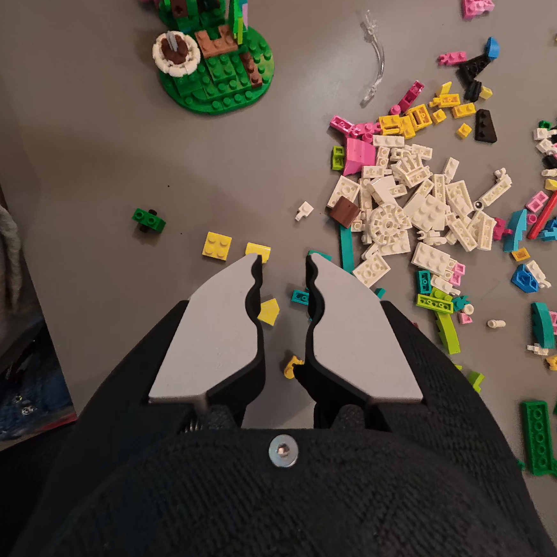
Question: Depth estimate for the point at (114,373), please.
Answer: 7.1 cm

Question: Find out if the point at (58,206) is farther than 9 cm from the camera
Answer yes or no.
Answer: yes

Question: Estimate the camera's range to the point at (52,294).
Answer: 16.7 cm

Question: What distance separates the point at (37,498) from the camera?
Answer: 17.5 cm

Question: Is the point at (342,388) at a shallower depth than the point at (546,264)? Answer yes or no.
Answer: yes

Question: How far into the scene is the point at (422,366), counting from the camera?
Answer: 7.0 cm

